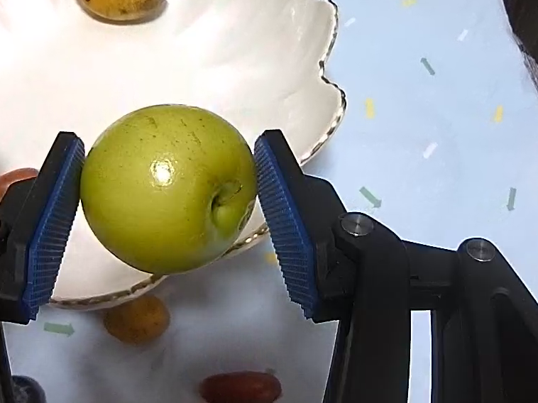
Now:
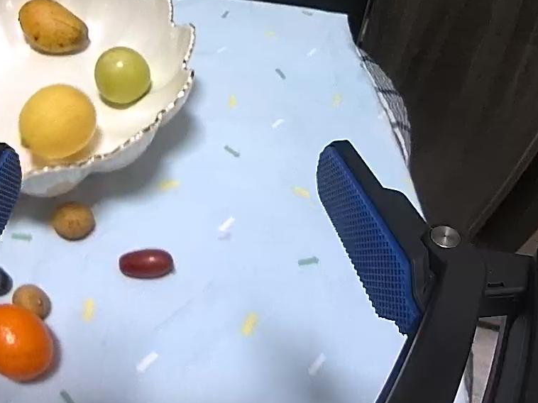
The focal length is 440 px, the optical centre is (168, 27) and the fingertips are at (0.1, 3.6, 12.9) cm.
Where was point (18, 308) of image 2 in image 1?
out of view
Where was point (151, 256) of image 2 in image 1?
[252, 382]
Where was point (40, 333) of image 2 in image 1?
out of view
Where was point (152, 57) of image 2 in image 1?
[258, 37]
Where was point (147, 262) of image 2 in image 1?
[245, 389]
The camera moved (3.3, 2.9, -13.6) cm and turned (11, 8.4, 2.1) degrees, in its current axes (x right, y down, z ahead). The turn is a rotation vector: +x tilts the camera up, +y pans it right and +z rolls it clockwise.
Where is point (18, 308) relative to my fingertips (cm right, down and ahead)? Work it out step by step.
Same point in image 1: out of view, so can't triangulate
Depth by eye ~ 18.7 cm
Right of the camera ~ -7.9 cm
Down from the camera ~ 14.9 cm
Offset = (right, down, depth) - fingertips = (-7.9, 14.9, 18.7) - (0.1, 3.6, 12.9) = (-8.0, 11.3, 5.8) cm
Between the fingers? no
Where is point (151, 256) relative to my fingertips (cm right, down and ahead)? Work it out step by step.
Same point in image 1: (252, 382)
Lens distortion: too large to triangulate
Depth by eye ~ 24.0 cm
Right of the camera ~ -1.0 cm
Down from the camera ~ 13.9 cm
Offset = (right, down, depth) - fingertips = (-1.0, 13.9, 24.0) - (0.1, 3.6, 12.9) = (-1.1, 10.3, 11.1) cm
Between the fingers? no
